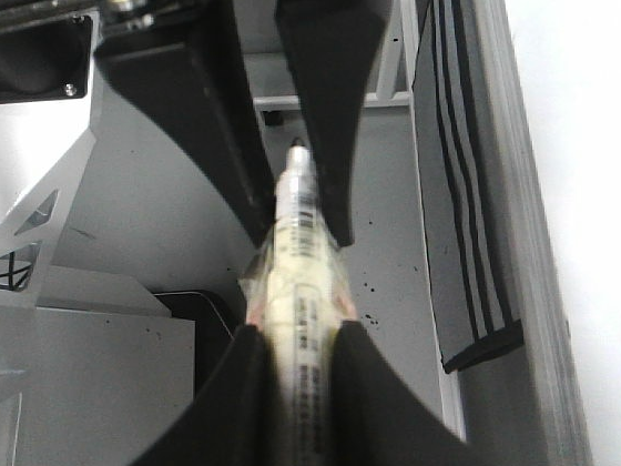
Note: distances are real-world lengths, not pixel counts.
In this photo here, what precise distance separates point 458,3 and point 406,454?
0.433 m

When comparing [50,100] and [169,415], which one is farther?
[169,415]

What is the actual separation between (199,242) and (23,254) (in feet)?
2.129

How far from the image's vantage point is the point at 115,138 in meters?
1.277

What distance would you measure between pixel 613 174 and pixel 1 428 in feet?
1.713

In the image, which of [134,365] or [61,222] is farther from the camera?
[134,365]

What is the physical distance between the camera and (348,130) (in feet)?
0.394

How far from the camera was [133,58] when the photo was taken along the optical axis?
0.101 m

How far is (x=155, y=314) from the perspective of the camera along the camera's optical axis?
35.61 inches

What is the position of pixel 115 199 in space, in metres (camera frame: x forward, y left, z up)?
(1.225, 0.441, 0.077)

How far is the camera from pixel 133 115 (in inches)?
51.04

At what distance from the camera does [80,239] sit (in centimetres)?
119.7

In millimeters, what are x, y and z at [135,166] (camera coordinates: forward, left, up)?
(1252, 405, 153)

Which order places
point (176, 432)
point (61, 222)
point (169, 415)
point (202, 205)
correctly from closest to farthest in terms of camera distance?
1. point (176, 432)
2. point (61, 222)
3. point (169, 415)
4. point (202, 205)

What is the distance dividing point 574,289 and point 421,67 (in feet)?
1.465

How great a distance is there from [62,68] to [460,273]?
379 millimetres

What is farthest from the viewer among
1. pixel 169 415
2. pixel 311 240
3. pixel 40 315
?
pixel 169 415

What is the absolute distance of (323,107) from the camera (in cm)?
11.5

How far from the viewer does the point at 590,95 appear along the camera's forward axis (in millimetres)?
260

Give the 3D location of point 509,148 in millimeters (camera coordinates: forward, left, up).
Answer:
(288, -105, 45)

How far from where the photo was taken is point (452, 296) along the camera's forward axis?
0.542 meters

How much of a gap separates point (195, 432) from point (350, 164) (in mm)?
72

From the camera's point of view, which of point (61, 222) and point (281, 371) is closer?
point (281, 371)
